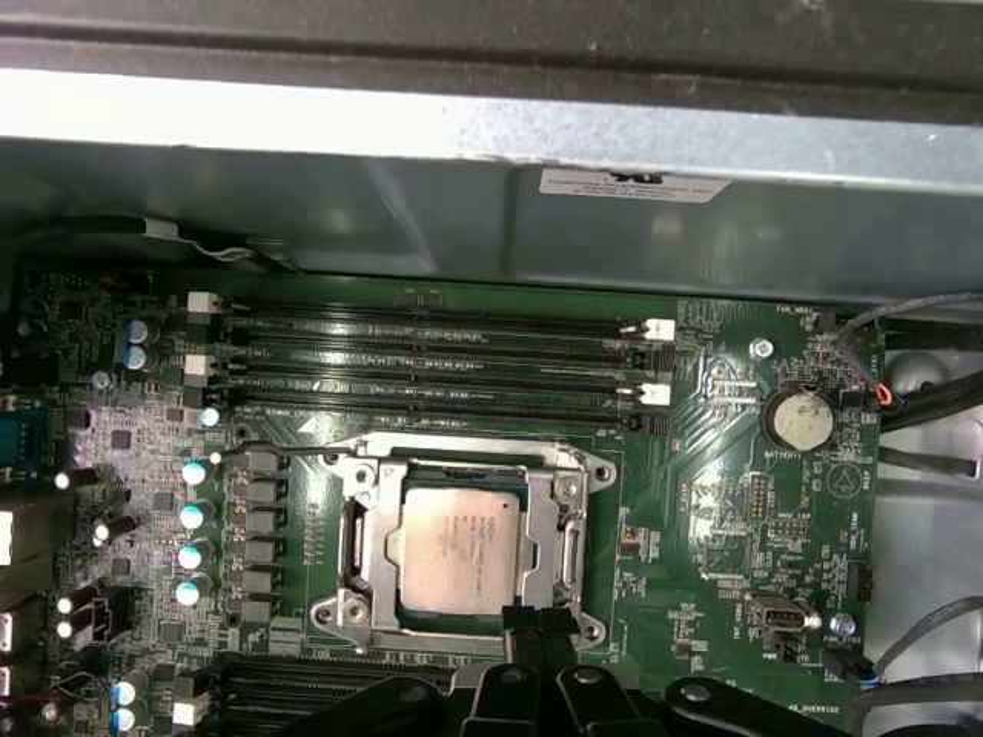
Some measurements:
(1) Looking at the picture, what's the actual width of the coin battery?
Solution: Probably around 2.3 centimeters.
(2) Depth reading at the coin battery?
Solution: Roughly 20.4 centimeters from the viewpoint.
(3) Roughly how far is the coin battery at pixel (797, 416) from the cpu cover at pixel (556, 538) in the actual scene?
Solution: Around 9.1 centimeters.
